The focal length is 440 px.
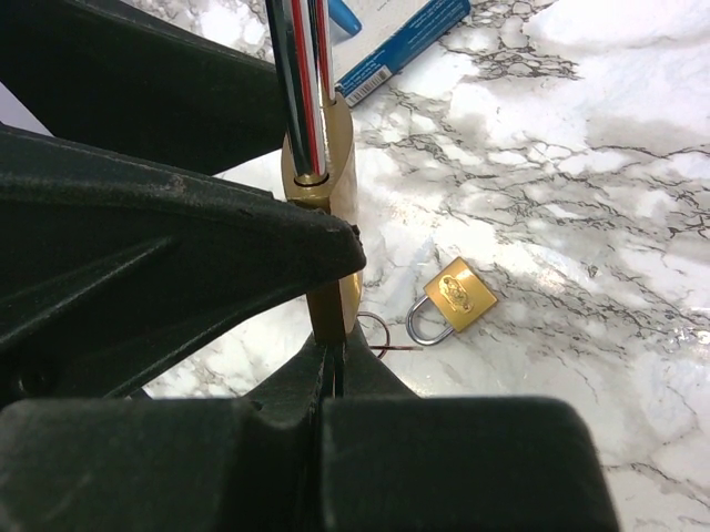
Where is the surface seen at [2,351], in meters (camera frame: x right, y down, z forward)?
(-0.061, 0.014, 0.074)

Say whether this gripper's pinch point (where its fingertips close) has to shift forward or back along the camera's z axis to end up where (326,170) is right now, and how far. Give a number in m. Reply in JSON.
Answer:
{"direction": "back", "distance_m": 0.060}

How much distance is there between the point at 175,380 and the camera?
0.392 meters

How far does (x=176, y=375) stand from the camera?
39.2cm

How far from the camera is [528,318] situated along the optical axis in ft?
0.825

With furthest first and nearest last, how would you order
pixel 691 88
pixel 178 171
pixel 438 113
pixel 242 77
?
pixel 438 113, pixel 691 88, pixel 242 77, pixel 178 171

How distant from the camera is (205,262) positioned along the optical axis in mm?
81

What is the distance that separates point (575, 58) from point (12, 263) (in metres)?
0.297

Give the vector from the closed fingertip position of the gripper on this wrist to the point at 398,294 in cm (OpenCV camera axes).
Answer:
(3.4, -0.2, 14.6)

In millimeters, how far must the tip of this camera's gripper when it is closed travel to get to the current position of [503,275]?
148

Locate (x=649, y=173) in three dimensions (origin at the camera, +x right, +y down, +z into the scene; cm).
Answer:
(15.7, -5.1, 23.3)

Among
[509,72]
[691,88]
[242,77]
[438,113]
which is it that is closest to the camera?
[242,77]

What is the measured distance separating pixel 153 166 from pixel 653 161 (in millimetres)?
255

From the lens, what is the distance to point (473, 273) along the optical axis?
0.860 ft

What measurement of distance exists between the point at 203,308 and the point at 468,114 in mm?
253

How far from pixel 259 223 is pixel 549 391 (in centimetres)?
21.9

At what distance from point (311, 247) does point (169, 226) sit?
2.5 cm

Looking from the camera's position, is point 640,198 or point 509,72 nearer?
point 640,198

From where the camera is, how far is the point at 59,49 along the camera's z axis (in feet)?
0.348

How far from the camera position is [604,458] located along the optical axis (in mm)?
222

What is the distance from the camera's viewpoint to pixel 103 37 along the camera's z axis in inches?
4.15

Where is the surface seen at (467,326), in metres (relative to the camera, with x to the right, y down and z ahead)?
(0.065, 0.035, 0.260)

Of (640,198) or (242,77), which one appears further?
(640,198)

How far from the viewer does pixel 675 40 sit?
0.237 meters

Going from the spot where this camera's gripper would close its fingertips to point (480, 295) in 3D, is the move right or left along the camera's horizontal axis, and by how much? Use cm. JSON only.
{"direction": "right", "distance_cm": 7.8}

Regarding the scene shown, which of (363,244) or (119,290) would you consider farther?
(363,244)
